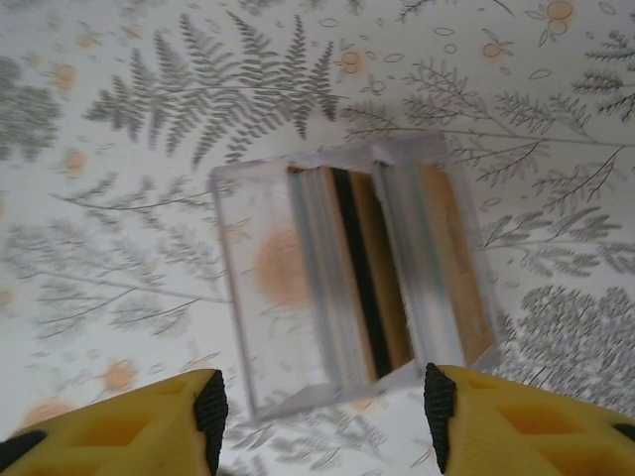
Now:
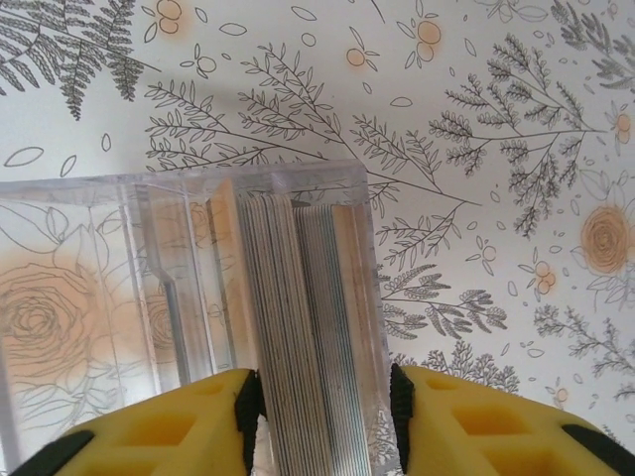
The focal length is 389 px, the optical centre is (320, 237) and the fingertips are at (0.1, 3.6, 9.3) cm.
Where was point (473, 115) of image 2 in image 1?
[621, 66]
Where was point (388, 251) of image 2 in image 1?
[546, 199]
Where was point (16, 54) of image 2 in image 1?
[269, 109]
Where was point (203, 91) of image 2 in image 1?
[378, 104]
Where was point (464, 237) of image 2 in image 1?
[630, 179]
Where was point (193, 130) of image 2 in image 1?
[374, 131]
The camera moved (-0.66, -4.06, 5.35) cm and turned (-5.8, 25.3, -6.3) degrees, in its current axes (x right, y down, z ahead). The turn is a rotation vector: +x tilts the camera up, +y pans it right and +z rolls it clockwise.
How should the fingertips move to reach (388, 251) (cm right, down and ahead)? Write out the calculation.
Match in image 1: (546, 199)
Lens distortion: small
Without the rotation = (546, 199) rotated by (5.8, -25.3, 6.3) degrees = (359, 179)
Shift in y = 179 - 251 = -72 px
Pixels from centre = 179 - 237 = -58 px
Depth = (focal length * move down - pixels from centre * move ahead) / shift = (389 * (-4.06) - (-58) * 5.35) / (-72) = (-1579.34 - (-310.3)) / (-72) = -1269.04 / (-72) = 17.6 cm
Right of the camera = (x - centre x) * depth / focal length = (388 - 320) * 17.6 / 389 = 3.1 cm
Down from the camera = (y - centre y) * depth / focal length = (251 - 237) * 17.6 / 389 = 0.6 cm
From the fingertips = (right, down, depth) - fingertips = (3.1, 0.6, 17.6) - (0.1, 3.6, 9.3) = (3.0, -3.0, 8.3) cm
Between the fingers? no
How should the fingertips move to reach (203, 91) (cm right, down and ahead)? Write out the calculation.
Match in image 1: (378, 104)
Lens distortion: small
Without the rotation = (378, 104) rotated by (5.8, -25.3, 6.3) degrees = (219, 52)
Shift in y = 52 - 91 = -39 px
Pixels from centre = 52 - 237 = -185 px
Depth = (focal length * move down - pixels from centre * move ahead) / shift = (389 * (-4.06) - (-185) * 5.35) / (-39) = (-1579.34 - (-989.75)) / (-39) = -589.59 / (-39) = 15.1 cm
Right of the camera = (x - centre x) * depth / focal length = (203 - 320) * 15.1 / 389 = -4.5 cm
Down from the camera = (y - centre y) * depth / focal length = (91 - 237) * 15.1 / 389 = -5.7 cm
From the fingertips = (right, down, depth) - fingertips = (-4.5, -5.7, 15.1) - (0.1, 3.6, 9.3) = (-4.6, -9.3, 5.8) cm
Between the fingers? no
